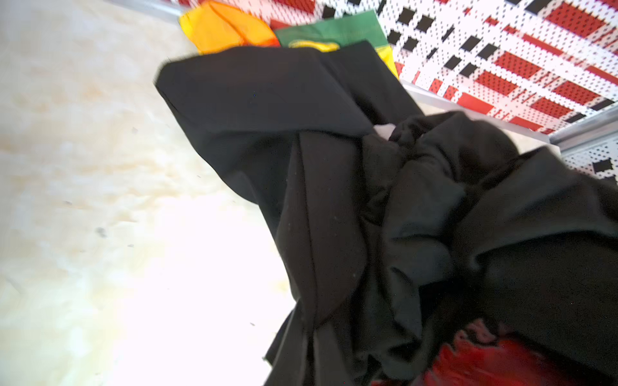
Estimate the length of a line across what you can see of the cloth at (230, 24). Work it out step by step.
Physical span ≈ 10.8 cm
Edges: (182, 29), (262, 21)
Span in the image = √((262 - 182)² + (29 - 21)²) = 80 px
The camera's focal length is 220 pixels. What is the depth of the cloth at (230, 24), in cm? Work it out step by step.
Distance from the camera = focal length · physical span / span in the image = 220 · 10.8 / 80 = 29.7 cm
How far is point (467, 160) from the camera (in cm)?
13.7
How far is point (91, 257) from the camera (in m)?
0.218
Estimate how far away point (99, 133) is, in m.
0.249
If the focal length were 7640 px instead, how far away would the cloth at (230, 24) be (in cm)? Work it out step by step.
Distance from the camera = focal length · physical span / span in the image = 7640 · 10.8 / 80 = 1031.4 cm
